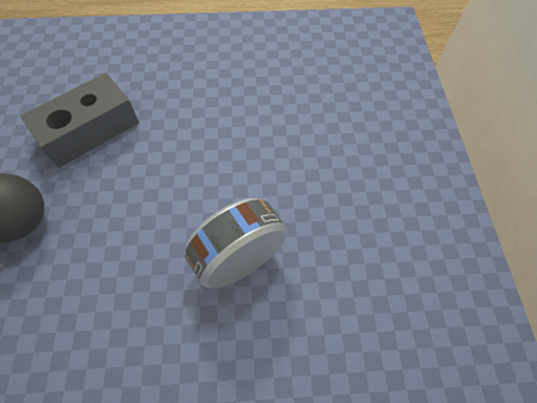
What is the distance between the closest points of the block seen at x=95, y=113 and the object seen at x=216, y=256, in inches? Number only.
7.3
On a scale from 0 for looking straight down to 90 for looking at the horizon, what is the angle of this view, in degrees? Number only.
28
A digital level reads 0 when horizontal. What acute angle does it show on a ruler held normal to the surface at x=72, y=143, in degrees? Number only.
0
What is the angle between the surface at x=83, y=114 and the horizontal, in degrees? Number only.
0
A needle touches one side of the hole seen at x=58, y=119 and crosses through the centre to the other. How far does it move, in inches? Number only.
1.0
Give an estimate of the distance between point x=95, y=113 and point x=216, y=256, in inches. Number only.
8.8
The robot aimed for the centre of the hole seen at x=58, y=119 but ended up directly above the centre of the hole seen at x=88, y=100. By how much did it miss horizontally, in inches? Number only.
1.4
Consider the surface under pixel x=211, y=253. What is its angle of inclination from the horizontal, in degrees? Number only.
37
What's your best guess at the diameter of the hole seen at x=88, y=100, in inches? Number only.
0.7
